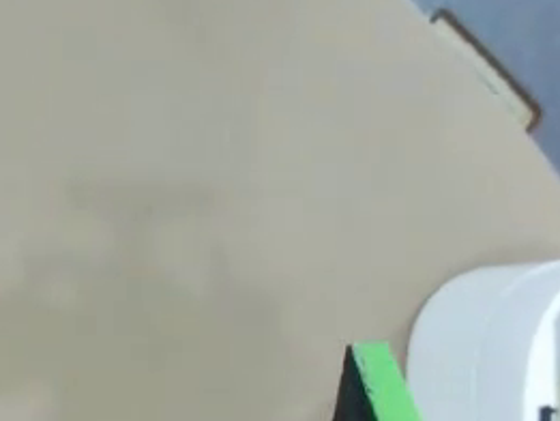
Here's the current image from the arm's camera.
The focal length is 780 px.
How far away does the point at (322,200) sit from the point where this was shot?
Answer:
Maybe 0.443 m.
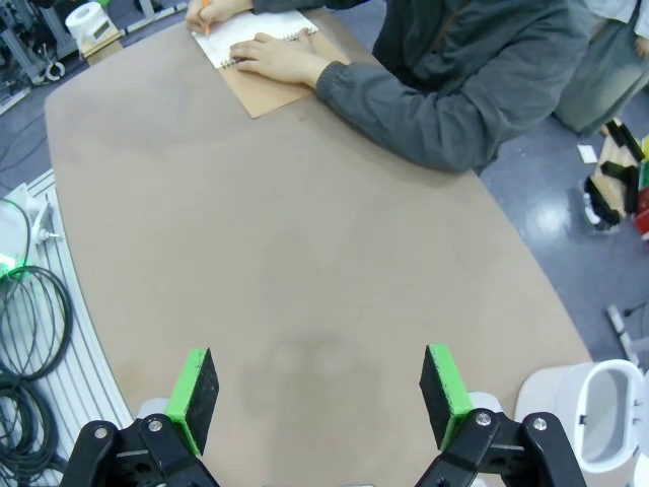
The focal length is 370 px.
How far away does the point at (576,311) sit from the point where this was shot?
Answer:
Maybe 1.392 m.
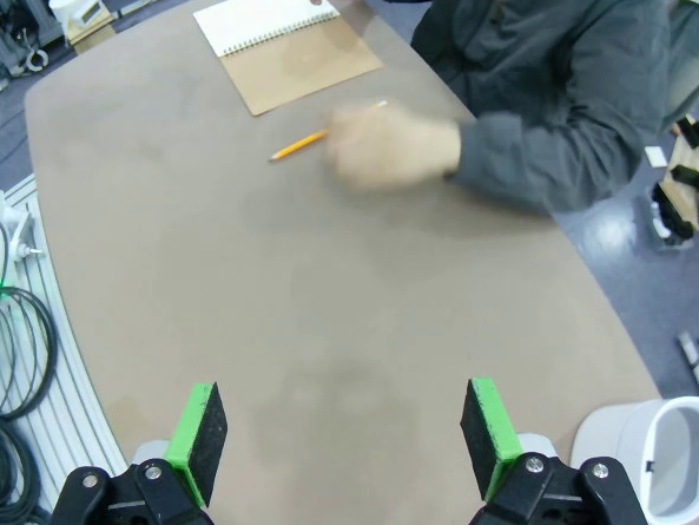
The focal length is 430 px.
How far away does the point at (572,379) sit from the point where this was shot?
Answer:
Maybe 0.448 m.
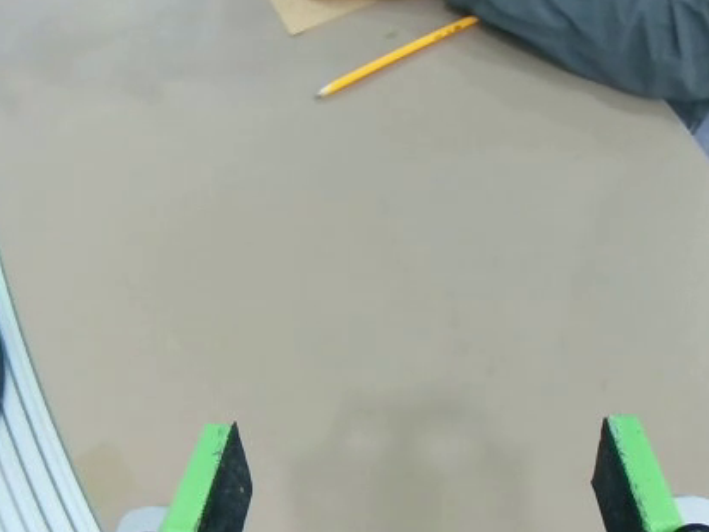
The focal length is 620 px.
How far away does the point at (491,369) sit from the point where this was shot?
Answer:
Maybe 0.446 m.
